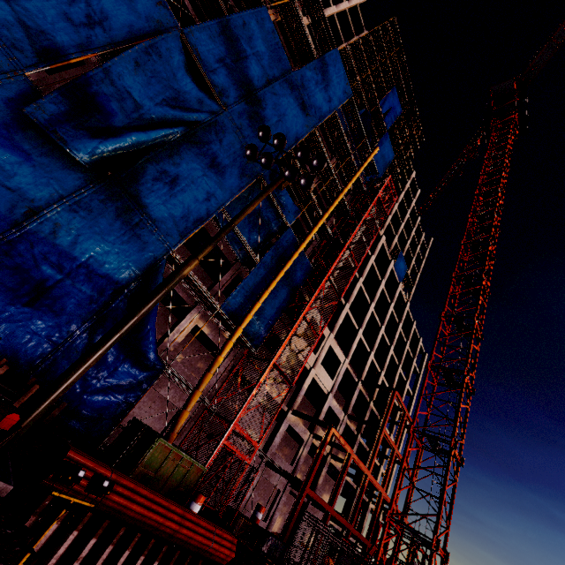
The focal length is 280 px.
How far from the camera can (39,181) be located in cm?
1030

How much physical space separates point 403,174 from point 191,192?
4934 centimetres

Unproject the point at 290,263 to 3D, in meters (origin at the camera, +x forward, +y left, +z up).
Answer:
(19.34, -0.57, 1.30)

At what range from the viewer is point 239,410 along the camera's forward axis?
15.5 metres

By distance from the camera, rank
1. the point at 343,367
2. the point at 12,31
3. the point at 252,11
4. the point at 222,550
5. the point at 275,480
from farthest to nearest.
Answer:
the point at 343,367 → the point at 275,480 → the point at 252,11 → the point at 12,31 → the point at 222,550

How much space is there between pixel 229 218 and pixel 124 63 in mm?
8031

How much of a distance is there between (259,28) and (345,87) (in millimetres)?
10549

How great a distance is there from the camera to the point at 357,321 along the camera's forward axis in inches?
1453

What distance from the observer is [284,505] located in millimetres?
27969

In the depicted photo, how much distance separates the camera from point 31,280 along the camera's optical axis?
33.2ft

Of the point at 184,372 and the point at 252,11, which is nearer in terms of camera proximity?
the point at 184,372

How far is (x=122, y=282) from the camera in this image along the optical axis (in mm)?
12250

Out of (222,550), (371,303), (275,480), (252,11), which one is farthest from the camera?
(371,303)

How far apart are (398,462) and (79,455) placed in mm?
33465

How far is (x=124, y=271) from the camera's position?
12.3 m

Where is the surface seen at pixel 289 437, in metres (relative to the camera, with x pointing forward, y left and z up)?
(28.55, -0.67, -15.66)

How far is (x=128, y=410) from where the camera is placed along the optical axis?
12352 millimetres

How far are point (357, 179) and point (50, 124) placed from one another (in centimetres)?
2439

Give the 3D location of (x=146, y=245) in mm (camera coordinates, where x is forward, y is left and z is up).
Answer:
(12984, 6269, 1684)

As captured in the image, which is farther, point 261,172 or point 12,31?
point 261,172

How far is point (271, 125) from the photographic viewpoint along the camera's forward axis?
62.0 feet

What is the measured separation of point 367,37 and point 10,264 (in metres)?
48.9

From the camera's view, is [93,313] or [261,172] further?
[261,172]
